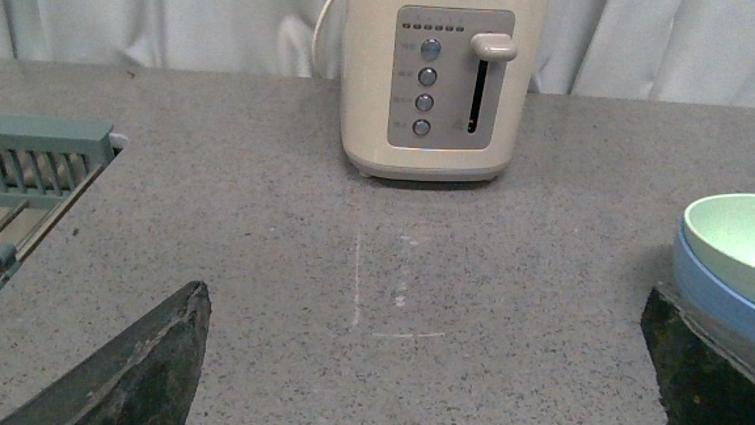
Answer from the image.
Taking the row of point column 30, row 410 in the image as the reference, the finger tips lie above it.
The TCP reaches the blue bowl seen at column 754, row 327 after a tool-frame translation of 196 mm right, 131 mm down and 130 mm forward.
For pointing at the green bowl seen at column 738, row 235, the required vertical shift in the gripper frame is down.
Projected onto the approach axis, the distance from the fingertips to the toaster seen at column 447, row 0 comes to 318 mm.
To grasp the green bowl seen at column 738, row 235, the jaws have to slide right.
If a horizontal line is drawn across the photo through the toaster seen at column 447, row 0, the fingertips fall below it.
